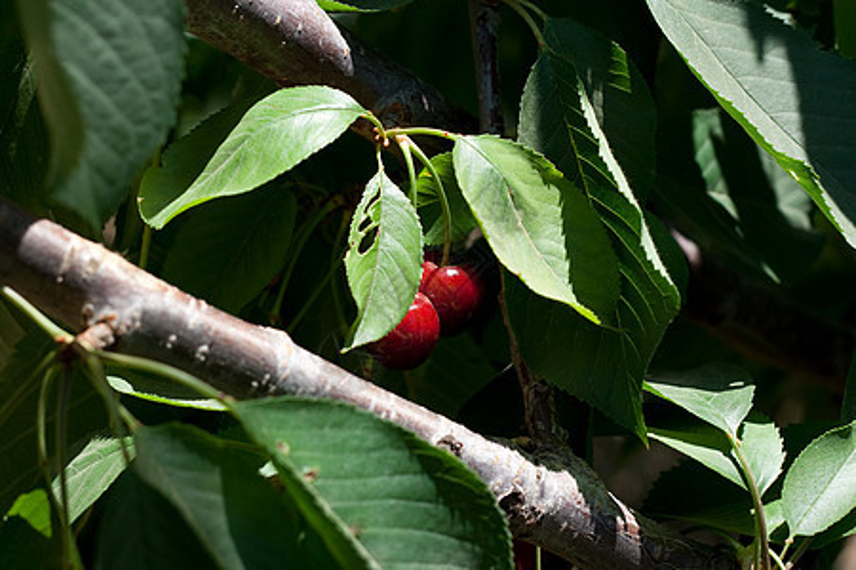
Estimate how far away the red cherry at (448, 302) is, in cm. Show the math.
Edges: (451, 265), (451, 335)
Real size ≈ 2.2 cm
Size in pixels = 335 - 265 = 70 px
Focal length ≈ 3070 px
Depth = focal length * real size / size in pixels = 3070 * 2.2 / 70 = 96.5 cm
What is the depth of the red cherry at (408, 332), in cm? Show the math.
Edges: (434, 306), (382, 364)
Real size ≈ 2.4 cm
Size in pixels = sqrt((434 - 382)^2 + (364 - 306)^2) = 78 px
Depth = focal length * real size / size in pixels = 3070 * 2.4 / 78 = 94.5 cm
